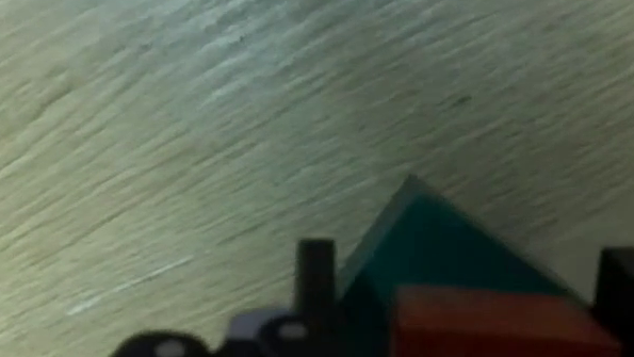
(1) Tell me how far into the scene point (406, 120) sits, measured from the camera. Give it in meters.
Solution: Depth: 0.221 meters.
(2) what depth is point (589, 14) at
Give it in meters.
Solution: Somewhere near 0.216 meters.
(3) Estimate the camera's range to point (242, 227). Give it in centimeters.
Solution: About 22.6 centimeters.
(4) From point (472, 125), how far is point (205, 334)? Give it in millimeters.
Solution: The distance is about 98 millimeters.
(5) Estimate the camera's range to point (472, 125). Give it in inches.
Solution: Looks like 8.7 inches.
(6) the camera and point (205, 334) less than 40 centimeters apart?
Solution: yes
